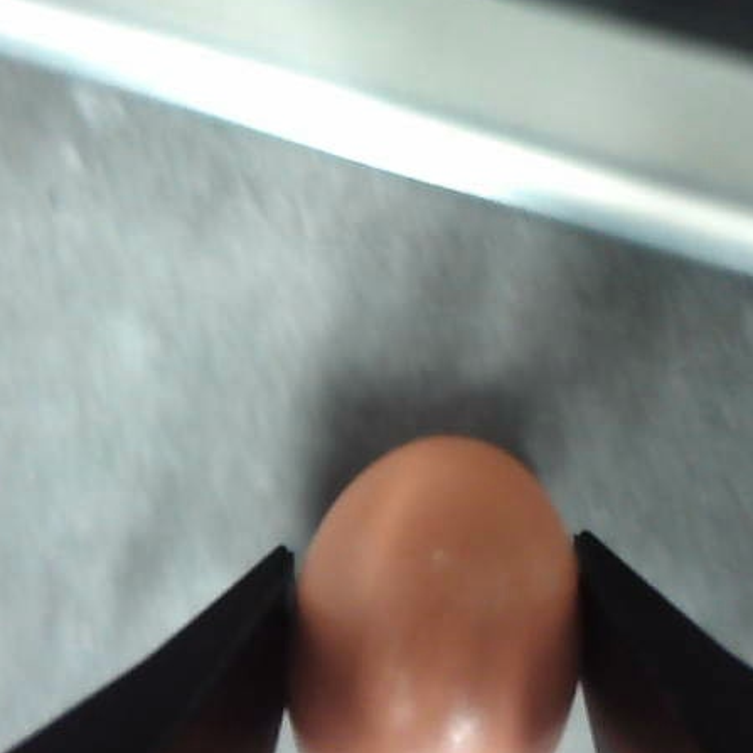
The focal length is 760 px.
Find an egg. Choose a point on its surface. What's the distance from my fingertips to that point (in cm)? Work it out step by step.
Where the fingertips would meet: at (435, 564), depth: about 12.3 cm
Egg: at (433, 678), depth: about 9.1 cm
Ahead = object depth - fingertip depth = 9.1 - 12.3 = -3.2 cm
Right of the fingertips: about 0.0 cm
Down from the fingertips: about 0.6 cm
Distance = sqrt(ahead^2 + right^2 + down^2) = sqrt((-3.2)^2 + 0.0^2 + 0.6^2) = 3.3 cm
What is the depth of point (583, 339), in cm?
13.5
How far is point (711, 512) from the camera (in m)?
0.134
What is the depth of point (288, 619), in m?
0.106
